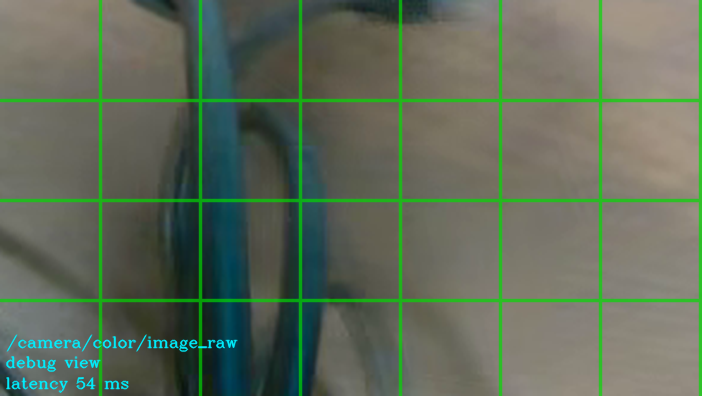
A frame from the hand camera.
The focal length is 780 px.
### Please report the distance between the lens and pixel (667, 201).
roughly 26.4 cm

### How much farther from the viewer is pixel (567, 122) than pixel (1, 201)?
roughly 6.6 cm

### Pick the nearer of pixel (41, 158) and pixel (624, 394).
pixel (41, 158)

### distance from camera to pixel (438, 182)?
roughly 23.7 cm

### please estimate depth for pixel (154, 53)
roughly 21.4 cm

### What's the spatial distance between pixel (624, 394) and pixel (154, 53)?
roughly 17.2 cm

